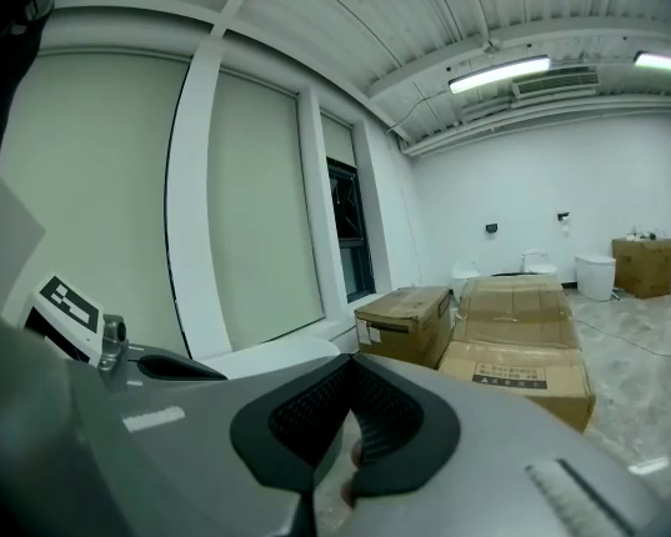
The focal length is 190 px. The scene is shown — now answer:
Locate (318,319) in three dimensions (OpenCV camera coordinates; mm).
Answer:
(-142, 401, 1479)

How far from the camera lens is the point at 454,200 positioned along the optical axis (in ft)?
7.957

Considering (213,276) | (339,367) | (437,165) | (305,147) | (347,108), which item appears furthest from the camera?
(437,165)

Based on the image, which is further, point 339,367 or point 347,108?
point 347,108

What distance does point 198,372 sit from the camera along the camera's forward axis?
0.523 feet

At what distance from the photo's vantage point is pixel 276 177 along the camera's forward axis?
129.8cm

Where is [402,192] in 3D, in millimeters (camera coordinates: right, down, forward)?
(897, -1025, 2335)

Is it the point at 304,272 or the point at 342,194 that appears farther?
the point at 342,194

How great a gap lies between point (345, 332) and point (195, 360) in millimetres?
1010

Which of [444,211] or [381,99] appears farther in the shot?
[444,211]

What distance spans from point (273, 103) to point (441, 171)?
249.8 centimetres

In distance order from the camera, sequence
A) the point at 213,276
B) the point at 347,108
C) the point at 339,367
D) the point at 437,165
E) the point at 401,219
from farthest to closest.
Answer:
the point at 437,165
the point at 401,219
the point at 347,108
the point at 213,276
the point at 339,367

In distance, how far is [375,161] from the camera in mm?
1937

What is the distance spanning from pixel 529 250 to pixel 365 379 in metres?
3.162

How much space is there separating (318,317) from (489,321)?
116.2 centimetres

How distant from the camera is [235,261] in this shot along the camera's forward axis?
1.090m

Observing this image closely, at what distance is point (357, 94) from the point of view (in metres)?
1.559

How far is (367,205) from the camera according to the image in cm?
200.0

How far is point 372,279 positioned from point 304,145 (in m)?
1.503

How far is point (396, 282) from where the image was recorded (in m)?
2.012

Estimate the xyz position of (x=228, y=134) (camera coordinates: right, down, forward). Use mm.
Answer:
(-742, -888, 1032)

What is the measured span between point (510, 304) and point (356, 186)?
186.4cm

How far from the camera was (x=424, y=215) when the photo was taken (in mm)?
2755
